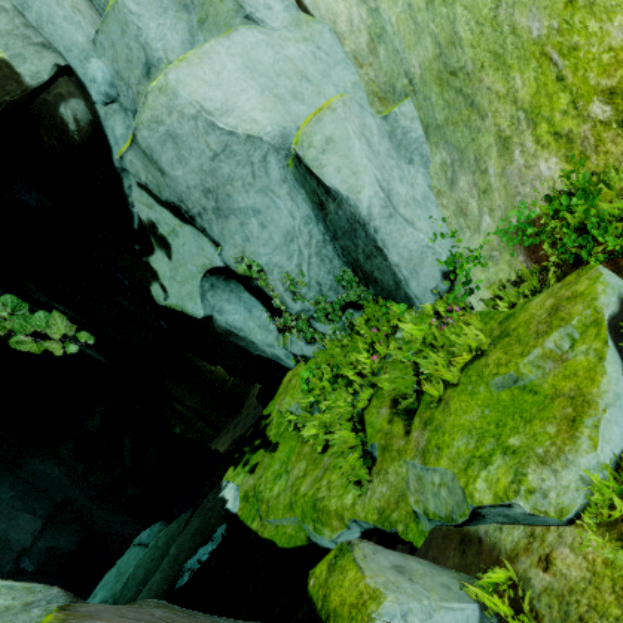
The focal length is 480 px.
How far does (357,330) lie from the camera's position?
779cm

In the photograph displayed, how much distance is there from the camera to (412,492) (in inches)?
177

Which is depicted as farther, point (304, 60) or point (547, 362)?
point (304, 60)

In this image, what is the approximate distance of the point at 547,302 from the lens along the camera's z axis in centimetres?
417

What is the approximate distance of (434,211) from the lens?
22.5ft

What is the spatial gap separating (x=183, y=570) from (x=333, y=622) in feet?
26.7

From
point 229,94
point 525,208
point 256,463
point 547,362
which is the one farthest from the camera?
point 256,463

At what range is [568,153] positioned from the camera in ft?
17.8

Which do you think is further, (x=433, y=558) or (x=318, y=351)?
(x=318, y=351)

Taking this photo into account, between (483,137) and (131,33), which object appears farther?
(131,33)

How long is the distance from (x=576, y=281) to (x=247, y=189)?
4.52 metres

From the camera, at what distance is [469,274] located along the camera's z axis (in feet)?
21.1

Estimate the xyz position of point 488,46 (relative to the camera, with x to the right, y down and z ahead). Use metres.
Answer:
(2.17, -3.17, 5.89)

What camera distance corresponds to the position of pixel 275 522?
7.78m

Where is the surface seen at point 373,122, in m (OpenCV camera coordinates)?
(0.88, -2.48, 6.58)

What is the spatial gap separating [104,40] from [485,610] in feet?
26.5

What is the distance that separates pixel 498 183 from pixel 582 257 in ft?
5.86

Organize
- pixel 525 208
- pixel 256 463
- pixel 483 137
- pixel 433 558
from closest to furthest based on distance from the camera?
1. pixel 433 558
2. pixel 525 208
3. pixel 483 137
4. pixel 256 463

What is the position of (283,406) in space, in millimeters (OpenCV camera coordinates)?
(-457, 1701, 8375)

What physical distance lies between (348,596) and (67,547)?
2418cm

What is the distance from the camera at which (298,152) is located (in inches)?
248

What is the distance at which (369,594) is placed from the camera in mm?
2797

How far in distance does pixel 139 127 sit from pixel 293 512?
19.5 ft
